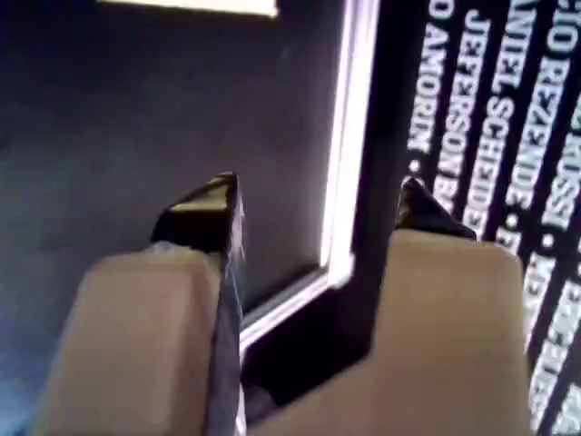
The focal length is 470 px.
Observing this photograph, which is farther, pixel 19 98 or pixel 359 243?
pixel 359 243

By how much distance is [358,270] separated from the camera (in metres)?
0.721

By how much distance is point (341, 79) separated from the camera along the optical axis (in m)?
0.562

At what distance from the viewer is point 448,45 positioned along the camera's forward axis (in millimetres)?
536

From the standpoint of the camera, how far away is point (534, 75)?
19.26 inches

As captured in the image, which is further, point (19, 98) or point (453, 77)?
point (453, 77)

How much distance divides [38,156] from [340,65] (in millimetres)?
348

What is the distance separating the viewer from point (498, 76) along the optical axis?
51.2cm

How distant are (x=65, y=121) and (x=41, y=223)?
0.087 m

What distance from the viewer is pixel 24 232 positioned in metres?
0.375

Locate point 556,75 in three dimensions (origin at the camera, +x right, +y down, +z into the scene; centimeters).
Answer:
(26.9, -16.8, 47.8)

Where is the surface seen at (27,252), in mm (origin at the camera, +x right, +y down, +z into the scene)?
(-224, 13, 382)

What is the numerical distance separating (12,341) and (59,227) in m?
0.106

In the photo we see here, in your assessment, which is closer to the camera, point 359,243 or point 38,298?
point 38,298

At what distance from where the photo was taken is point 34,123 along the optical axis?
1.166 feet

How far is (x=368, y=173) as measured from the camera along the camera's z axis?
0.658 m

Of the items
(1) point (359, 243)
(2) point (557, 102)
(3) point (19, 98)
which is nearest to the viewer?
(3) point (19, 98)

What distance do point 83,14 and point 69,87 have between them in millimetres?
56

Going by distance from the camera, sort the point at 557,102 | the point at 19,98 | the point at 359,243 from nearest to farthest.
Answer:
1. the point at 19,98
2. the point at 557,102
3. the point at 359,243

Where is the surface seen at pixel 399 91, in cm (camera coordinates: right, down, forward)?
(13.0, -18.6, 59.2)

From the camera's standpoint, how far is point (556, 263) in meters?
0.537

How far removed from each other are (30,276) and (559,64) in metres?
0.545

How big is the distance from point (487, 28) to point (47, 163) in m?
0.462
